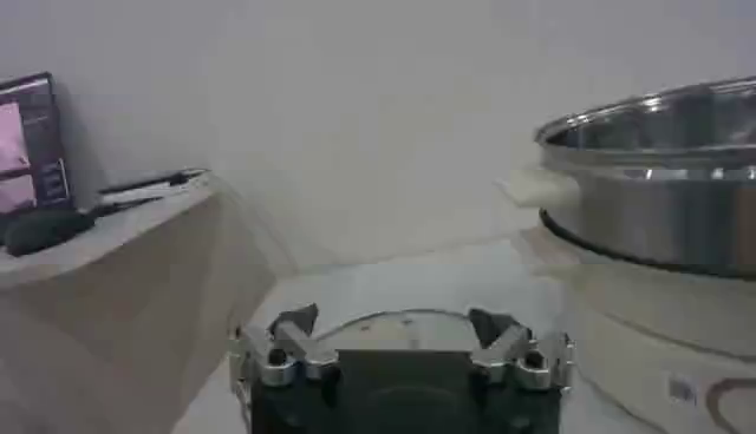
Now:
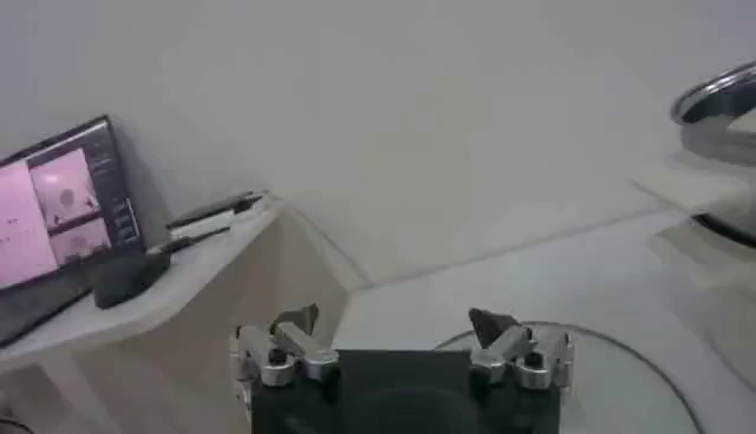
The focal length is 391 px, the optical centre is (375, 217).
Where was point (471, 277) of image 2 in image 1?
[388, 271]
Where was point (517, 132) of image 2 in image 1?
[442, 144]
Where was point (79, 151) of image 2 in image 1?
[14, 105]
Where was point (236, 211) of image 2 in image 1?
[172, 184]
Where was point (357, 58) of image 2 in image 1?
[305, 56]
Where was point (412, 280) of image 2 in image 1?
[336, 269]
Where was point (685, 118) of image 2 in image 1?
[549, 141]
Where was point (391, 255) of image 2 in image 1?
[319, 244]
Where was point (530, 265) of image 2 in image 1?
[440, 265]
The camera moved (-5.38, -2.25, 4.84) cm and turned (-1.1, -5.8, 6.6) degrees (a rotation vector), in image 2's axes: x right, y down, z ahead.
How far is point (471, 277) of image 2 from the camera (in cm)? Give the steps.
In image 1: (388, 271)
Lens distortion: small
Without the rotation = (388, 271) rotated by (1.1, 5.8, -6.6) degrees = (433, 260)
Disparity in x = 433 - 471 = -38 px
Pixels from centre = 433 - 375 = 58 px
Depth = (focal length × move right - pixels from centre × move ahead) / disparity = (391 × (-5.38) - 58 × 4.84) / (-38) = (-2103.58 - 280.72) / (-38) = -2384.3 / (-38) = 62.7 cm
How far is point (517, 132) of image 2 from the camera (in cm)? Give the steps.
In image 1: (442, 144)
Lens distortion: small
Without the rotation = (442, 144) rotated by (1.1, 5.8, -6.6) degrees = (474, 125)
Disparity in x = 474 - 517 = -43 px
Pixels from centre = 474 - 375 = 99 px
Depth = (focal length × move right - pixels from centre × move ahead) / disparity = (391 × (-5.38) - 99 × 4.84) / (-43) = (-2103.58 - 479.16) / (-43) = -2582.74 / (-43) = 60.1 cm
